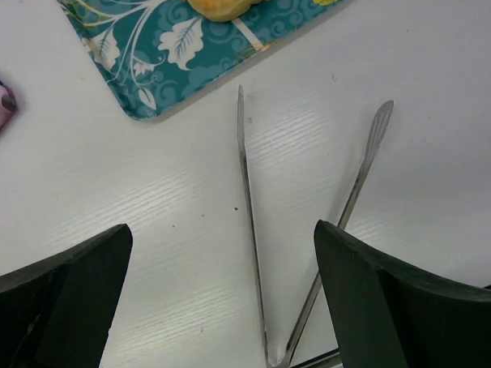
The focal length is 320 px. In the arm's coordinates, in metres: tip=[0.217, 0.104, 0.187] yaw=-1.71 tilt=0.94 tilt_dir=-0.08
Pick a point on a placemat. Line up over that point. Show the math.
Placemat: pixel (156, 52)
Spot straight below the gripper: (244, 221)
Error right in the image ≈ -0.083 m
Error up in the image ≈ 0.168 m
Image right, in the arm's axes = (cos(yaw), sin(yaw)) = (cos(-1.71), sin(-1.71)) = (-0.139, -0.990)
Image up, in the arm's axes = (-sin(yaw), cos(yaw)) = (0.990, -0.139)
Move = error right × image right + error up × image up = -0.083 × (-0.139, -0.990) + 0.168 × (0.990, -0.139) = (0.178, 0.059) m
Target = tip + move = (0.217, 0.104) + (0.178, 0.059) = (0.395, 0.163) m
Distance to move = √(0.178² + 0.059²) = 0.188 m
Lined up already (within 0.02 m)? 0.188 ≥ 0.02, so no
